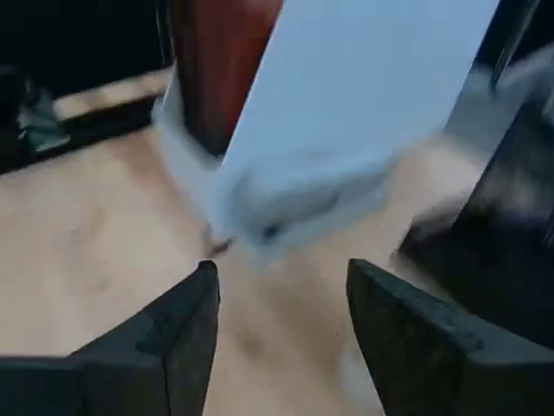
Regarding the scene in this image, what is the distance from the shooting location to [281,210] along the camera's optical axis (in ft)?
0.759

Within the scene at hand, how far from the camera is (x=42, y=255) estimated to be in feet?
1.369

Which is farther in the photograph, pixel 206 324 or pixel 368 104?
pixel 368 104

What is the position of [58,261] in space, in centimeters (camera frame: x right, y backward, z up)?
(-25.5, -41.3, -6.2)

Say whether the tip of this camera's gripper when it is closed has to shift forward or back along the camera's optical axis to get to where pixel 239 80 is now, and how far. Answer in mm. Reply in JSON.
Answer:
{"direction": "forward", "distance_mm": 93}

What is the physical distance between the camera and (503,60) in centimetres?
239.8

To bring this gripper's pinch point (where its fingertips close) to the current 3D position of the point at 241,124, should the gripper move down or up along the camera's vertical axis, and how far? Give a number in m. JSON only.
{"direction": "up", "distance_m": 0.066}

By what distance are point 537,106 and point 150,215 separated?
409 mm

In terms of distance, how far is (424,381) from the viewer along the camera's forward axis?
0.070m

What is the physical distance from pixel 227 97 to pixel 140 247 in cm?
28.9

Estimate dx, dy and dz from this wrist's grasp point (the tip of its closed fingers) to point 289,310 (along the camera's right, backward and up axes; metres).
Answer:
(0.009, -0.278, -0.086)

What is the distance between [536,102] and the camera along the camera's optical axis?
0.677 feet

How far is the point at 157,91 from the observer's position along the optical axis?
69.9 centimetres

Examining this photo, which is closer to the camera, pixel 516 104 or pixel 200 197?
pixel 200 197

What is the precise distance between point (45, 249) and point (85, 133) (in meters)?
0.228

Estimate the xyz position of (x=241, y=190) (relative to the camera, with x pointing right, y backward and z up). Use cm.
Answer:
(-2.2, -22.7, 1.1)

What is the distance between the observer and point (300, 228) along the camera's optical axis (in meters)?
0.258

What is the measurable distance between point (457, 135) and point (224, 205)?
203.9cm

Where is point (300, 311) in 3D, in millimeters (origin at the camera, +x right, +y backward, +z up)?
(23, -388, -107)

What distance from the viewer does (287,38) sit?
0.638ft

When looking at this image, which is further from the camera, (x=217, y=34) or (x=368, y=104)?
(x=368, y=104)

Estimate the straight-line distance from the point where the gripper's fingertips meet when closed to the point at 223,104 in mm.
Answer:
127

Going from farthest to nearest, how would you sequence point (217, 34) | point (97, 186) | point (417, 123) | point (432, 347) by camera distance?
point (97, 186), point (417, 123), point (217, 34), point (432, 347)

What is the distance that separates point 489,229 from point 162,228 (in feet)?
1.155

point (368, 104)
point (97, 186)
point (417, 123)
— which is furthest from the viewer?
point (97, 186)

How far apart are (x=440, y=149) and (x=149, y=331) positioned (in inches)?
24.94

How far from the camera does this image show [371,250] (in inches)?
17.90
